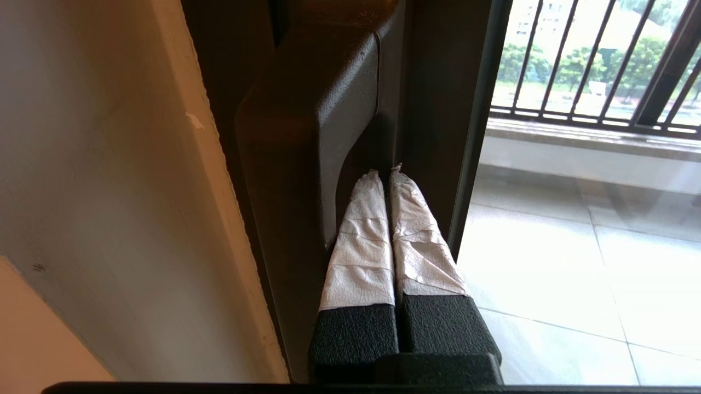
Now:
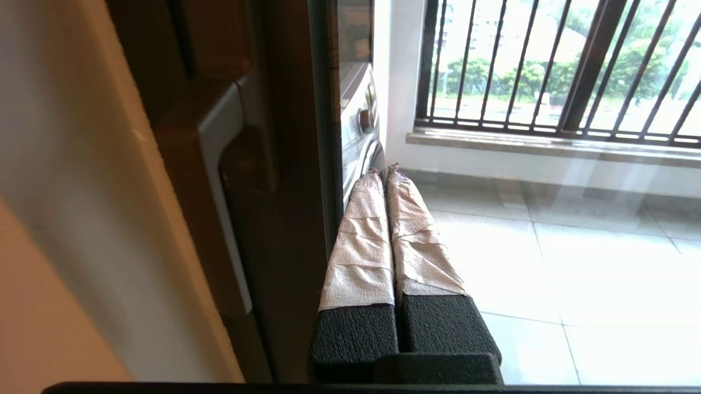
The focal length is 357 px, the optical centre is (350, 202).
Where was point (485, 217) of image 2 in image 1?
[562, 221]
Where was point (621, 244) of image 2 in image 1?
out of view
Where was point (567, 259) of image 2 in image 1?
[661, 280]
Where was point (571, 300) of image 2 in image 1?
[664, 329]
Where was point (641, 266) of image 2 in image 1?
out of view
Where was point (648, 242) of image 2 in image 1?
out of view
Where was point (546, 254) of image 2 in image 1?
[635, 271]
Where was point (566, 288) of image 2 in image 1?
[657, 313]
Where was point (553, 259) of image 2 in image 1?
[643, 278]
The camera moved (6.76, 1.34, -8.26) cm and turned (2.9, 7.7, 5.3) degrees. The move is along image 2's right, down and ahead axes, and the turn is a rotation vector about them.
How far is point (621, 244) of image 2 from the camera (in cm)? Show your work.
Match in image 1: out of view, so can't triangulate
Estimated depth ≈ 162.1 cm
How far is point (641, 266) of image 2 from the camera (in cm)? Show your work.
Match in image 1: out of view, so can't triangulate
Estimated depth ≈ 152.5 cm
